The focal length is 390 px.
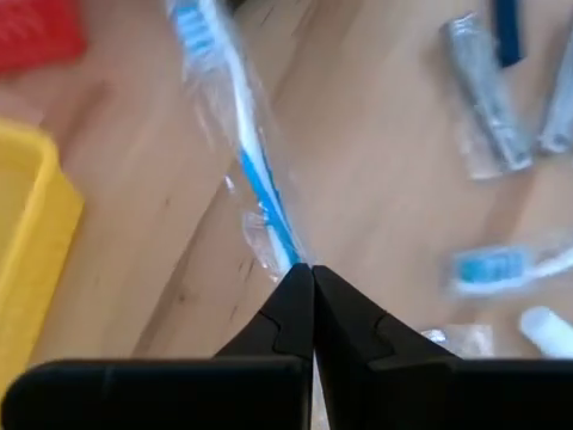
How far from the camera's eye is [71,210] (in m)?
0.162

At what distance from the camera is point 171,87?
189 mm

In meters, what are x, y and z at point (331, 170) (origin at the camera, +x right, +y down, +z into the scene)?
(0.022, -0.022, 0.190)

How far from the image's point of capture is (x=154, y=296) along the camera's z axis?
176 millimetres

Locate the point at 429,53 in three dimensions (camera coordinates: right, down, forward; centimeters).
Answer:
(7.3, -8.4, 20.1)

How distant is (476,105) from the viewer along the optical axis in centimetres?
19.7

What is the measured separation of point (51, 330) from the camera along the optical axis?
0.559ft

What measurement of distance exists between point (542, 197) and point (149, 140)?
7.73 inches

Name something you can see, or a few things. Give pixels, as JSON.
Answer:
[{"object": "clear wrapper", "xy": [248, 167]}]

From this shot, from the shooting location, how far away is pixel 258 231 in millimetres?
183

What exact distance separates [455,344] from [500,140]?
0.332 ft

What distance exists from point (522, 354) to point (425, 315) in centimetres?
5.0

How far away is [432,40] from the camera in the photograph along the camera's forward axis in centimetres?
20.2

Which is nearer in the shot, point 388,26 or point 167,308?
point 167,308

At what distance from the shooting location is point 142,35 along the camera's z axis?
192 millimetres

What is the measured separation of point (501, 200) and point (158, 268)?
17.0cm

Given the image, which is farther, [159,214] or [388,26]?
[388,26]
